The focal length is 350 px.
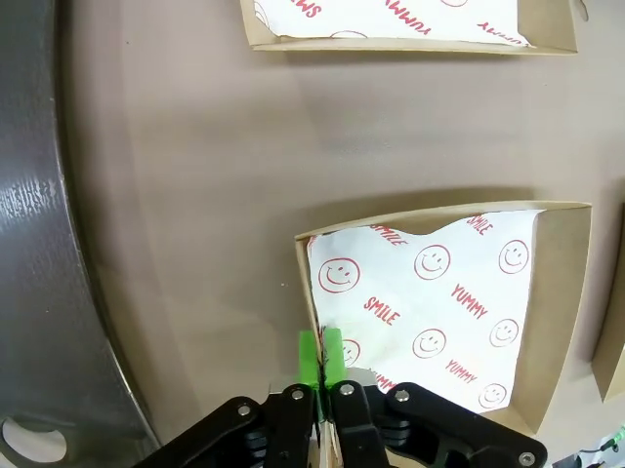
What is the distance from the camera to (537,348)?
6.22 inches

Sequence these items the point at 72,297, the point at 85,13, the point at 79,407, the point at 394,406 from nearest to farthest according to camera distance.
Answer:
the point at 394,406
the point at 85,13
the point at 72,297
the point at 79,407

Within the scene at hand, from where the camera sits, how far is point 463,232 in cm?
14.8

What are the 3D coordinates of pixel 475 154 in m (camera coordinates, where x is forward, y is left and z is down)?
(0.143, -0.073, -0.038)

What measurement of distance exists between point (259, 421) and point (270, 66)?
12.8 centimetres

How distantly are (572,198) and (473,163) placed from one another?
67 mm

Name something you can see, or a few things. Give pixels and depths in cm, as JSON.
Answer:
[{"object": "empty lined box", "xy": [439, 312], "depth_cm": 15.9}]

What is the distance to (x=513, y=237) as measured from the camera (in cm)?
15.0

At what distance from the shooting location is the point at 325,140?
14.1cm

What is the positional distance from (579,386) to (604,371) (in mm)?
42

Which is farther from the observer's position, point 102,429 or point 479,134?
point 102,429

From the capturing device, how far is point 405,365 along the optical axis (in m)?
0.17

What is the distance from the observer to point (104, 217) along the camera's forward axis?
14.7 centimetres

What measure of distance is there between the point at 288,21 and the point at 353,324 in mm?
134

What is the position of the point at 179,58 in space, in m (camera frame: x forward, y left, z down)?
(0.128, 0.056, -0.076)

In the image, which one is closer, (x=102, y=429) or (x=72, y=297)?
(x=72, y=297)

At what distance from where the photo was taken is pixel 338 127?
139 millimetres

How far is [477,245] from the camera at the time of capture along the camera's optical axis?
0.15 m
